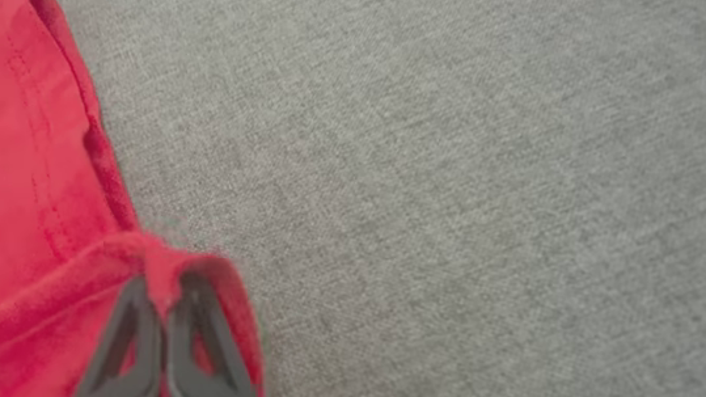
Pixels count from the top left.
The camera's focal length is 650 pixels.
Given the spot at (220, 193) and the spot at (594, 4), return the one farther from the camera.
(A) the spot at (594, 4)
(B) the spot at (220, 193)
A
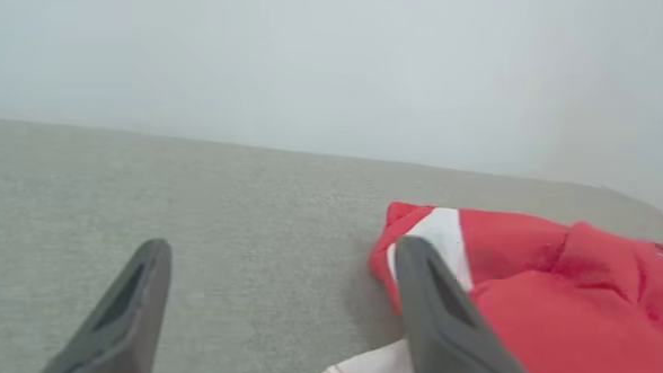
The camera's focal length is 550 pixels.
Given the spot at (556, 269) and the garment located at (626, 353), return the one farther from the camera.
(A) the spot at (556, 269)
(B) the garment located at (626, 353)
A
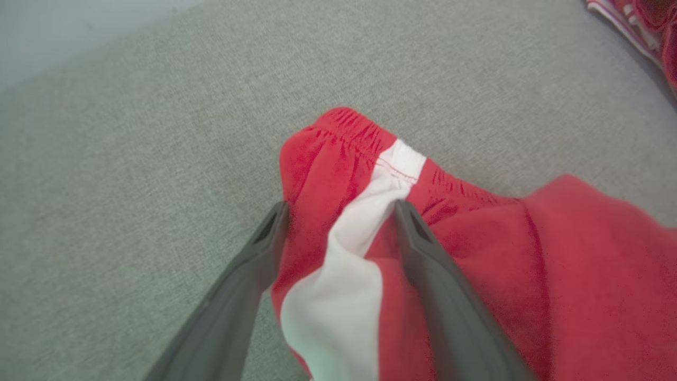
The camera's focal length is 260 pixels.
Given the spot at (504, 83) and the spot at (230, 350), return the one farther from the camera.
(A) the spot at (230, 350)
(B) the spot at (504, 83)
B
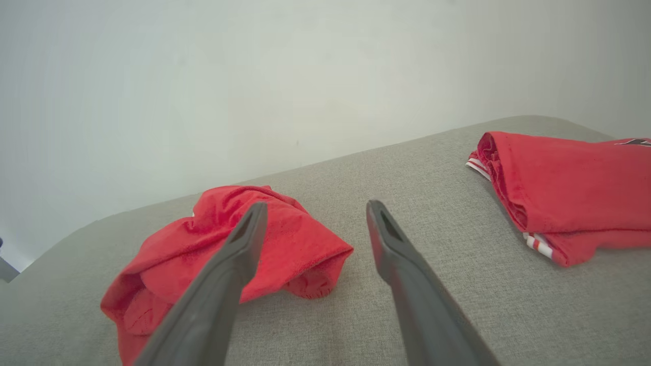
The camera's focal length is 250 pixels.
Given the spot at (345, 69) and the folded garment located at (569, 188), return the one farther from the camera.
(A) the spot at (345, 69)
(B) the folded garment located at (569, 188)
A
